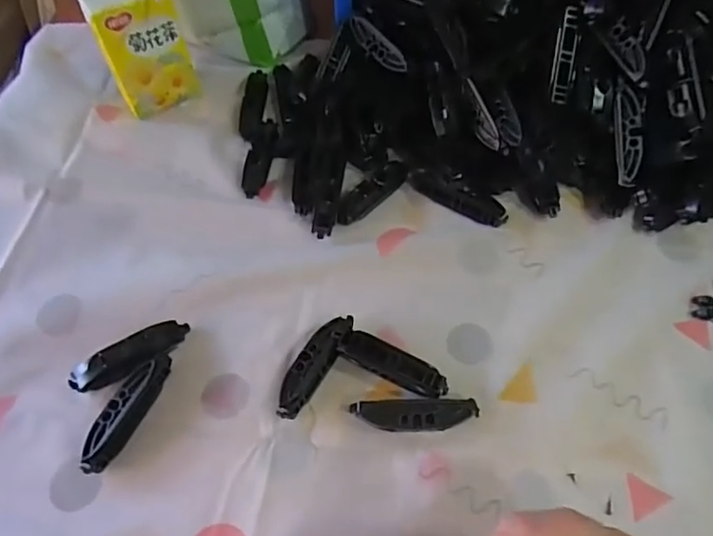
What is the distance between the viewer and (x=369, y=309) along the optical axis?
0.413 meters

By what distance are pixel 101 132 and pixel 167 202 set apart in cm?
10.8

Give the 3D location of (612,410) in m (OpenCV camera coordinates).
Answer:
(0.170, 0.095, 0.372)

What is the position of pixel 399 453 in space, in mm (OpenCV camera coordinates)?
(27, 119, 357)

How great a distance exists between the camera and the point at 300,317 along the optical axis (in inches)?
16.07

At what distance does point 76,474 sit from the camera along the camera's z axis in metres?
0.351

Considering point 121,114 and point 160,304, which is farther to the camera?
point 121,114

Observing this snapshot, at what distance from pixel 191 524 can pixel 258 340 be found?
124 mm

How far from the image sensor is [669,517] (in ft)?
1.099

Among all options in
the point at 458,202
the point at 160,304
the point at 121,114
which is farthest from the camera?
the point at 121,114

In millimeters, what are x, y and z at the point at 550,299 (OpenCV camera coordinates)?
(144, 23, 413)

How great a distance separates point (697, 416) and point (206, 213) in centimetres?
38.4

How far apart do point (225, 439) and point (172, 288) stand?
0.397 ft

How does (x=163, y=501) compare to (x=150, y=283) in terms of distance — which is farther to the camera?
(x=150, y=283)

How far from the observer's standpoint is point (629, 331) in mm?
398

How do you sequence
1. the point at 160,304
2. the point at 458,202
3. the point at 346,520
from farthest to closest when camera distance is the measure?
the point at 458,202 > the point at 160,304 > the point at 346,520

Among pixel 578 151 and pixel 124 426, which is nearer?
pixel 124 426

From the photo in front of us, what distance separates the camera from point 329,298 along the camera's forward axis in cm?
41.4

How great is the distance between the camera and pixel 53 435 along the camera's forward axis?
0.365 metres

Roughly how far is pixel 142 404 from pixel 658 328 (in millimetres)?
362

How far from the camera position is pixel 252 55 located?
0.534m

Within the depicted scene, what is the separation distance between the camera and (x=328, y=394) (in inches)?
15.05

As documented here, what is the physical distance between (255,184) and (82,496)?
10.17 inches
